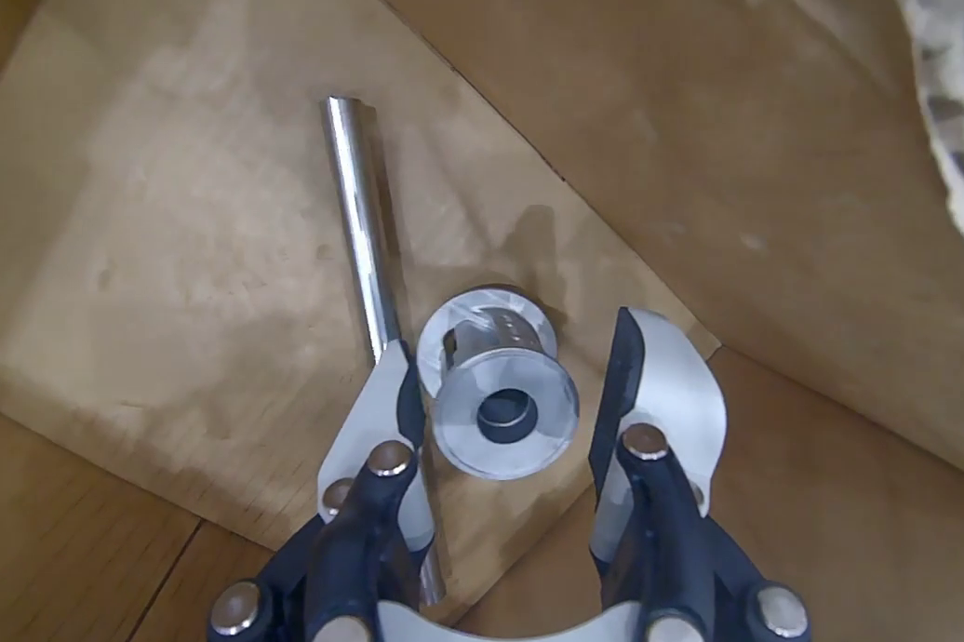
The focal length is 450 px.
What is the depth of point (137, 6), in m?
0.138
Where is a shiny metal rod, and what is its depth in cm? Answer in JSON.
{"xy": [354, 171], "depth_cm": 15.8}
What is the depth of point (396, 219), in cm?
17.8
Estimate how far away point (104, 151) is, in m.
0.149
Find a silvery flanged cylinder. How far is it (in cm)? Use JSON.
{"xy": [495, 383], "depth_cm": 14.0}
